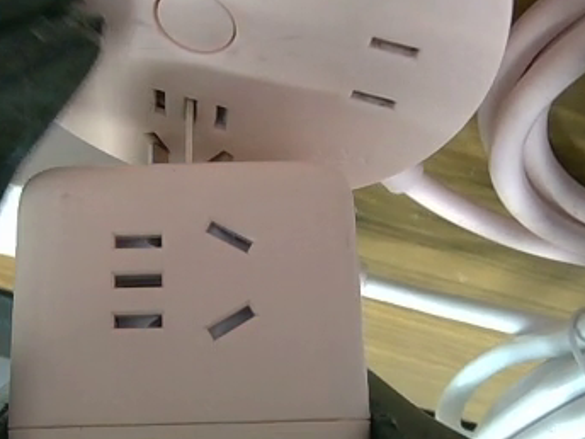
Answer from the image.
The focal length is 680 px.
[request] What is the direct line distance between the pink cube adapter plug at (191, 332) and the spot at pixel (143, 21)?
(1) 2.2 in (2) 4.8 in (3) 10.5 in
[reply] 1
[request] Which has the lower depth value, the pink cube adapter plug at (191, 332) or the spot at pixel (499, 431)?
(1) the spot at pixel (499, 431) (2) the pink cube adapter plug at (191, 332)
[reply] 2
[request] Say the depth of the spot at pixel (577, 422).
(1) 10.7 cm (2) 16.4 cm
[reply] 2
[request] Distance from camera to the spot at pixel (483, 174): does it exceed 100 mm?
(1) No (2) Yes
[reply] 2
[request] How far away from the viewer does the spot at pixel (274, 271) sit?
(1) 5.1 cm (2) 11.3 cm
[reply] 2
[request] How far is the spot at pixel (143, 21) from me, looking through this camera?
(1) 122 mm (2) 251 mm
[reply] 1
